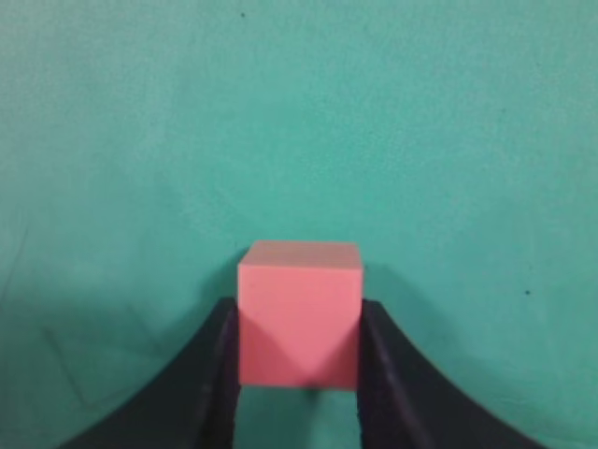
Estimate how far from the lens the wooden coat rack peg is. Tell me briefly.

I can't answer that: there isn't a wooden coat rack peg in the photo.

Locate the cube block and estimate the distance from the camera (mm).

(299, 313), 110 mm

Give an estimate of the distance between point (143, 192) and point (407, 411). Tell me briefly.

The straight-line distance between point (143, 192) and point (407, 411) is 115 mm.

